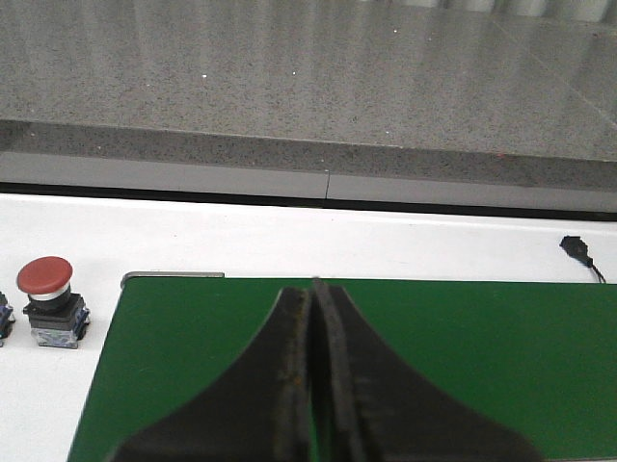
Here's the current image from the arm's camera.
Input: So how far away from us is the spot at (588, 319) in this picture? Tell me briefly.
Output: Close to 0.381 m.
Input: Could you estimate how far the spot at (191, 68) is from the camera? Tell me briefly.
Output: The camera is 0.657 m from the spot at (191, 68).
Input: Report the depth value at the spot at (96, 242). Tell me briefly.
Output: It's about 0.504 m away.
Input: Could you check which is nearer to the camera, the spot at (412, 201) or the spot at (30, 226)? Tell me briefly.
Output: The spot at (30, 226), by the look of it.
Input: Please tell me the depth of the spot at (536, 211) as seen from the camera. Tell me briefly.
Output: Approximately 0.610 m.
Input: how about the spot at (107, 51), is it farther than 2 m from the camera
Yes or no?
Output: no
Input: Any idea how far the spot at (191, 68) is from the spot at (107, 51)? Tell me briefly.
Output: Just about 0.130 m.
